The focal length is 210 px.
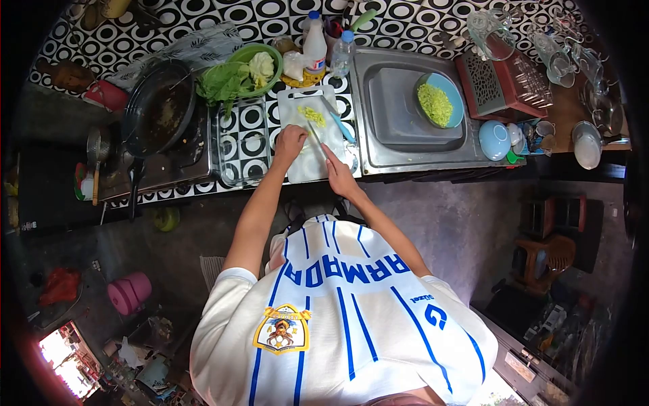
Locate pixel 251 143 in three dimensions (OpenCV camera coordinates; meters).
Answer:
(-0.239, -0.178, 0.653)

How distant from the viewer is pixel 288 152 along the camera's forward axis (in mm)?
579

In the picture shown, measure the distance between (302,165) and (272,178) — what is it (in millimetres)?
189

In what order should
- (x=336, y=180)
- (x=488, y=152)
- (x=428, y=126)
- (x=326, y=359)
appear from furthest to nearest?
1. (x=488, y=152)
2. (x=428, y=126)
3. (x=336, y=180)
4. (x=326, y=359)

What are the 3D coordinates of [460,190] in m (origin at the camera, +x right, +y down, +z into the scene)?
(1.236, -0.055, 1.577)

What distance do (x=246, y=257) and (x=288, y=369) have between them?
0.715 feet

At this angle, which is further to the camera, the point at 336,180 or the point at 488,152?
the point at 488,152

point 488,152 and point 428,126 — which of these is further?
point 488,152

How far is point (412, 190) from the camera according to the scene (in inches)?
61.04

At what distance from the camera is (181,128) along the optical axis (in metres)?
0.425

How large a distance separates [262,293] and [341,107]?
62.5 centimetres

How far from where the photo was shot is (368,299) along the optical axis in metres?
0.268

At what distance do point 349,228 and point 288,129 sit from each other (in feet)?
1.114

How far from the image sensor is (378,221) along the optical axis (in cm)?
50.0

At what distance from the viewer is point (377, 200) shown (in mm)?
1603

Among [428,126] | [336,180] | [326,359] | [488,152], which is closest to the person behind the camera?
[326,359]

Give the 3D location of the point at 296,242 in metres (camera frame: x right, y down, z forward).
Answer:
(-0.061, 0.104, 0.466)

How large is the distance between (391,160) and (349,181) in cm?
23.5

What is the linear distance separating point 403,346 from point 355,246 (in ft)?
0.905

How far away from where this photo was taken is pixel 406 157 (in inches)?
27.42

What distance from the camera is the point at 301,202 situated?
148.8 cm

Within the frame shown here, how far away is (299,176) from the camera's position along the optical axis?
0.676 meters
